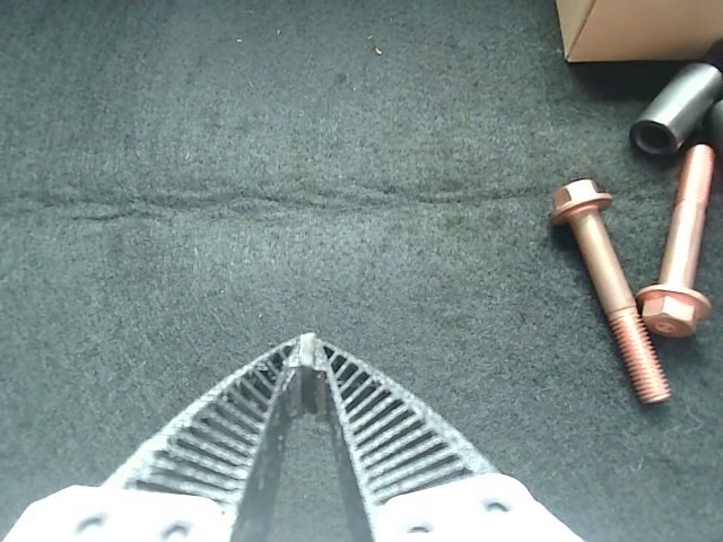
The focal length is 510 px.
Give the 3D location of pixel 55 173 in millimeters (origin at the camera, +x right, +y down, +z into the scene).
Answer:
(-113, -35, 198)

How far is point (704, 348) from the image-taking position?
0.549 feet

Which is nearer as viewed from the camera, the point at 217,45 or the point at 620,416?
the point at 620,416

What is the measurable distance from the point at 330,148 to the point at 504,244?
0.075m

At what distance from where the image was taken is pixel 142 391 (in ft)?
0.542

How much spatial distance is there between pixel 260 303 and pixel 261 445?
0.277ft

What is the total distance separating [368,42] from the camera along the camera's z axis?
219 mm

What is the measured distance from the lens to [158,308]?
17.6 cm

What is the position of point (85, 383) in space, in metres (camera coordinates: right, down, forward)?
(-0.086, 0.039, 0.167)

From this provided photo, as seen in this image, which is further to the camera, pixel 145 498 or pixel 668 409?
pixel 668 409

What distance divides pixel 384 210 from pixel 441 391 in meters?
0.067

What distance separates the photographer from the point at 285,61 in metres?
0.216

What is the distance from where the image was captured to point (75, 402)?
164mm

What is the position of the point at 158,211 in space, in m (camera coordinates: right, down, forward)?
(-0.071, -0.019, 0.190)

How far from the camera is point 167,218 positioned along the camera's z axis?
189 millimetres

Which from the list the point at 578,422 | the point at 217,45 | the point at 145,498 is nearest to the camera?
the point at 145,498

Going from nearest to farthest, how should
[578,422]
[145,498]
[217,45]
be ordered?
[145,498] → [578,422] → [217,45]

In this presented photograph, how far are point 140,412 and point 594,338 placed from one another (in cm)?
14.8

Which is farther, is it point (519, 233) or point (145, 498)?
point (519, 233)

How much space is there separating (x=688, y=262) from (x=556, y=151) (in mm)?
60

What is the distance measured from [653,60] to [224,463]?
0.226 m

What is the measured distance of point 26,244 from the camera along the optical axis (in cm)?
18.6

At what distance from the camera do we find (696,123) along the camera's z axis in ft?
0.624
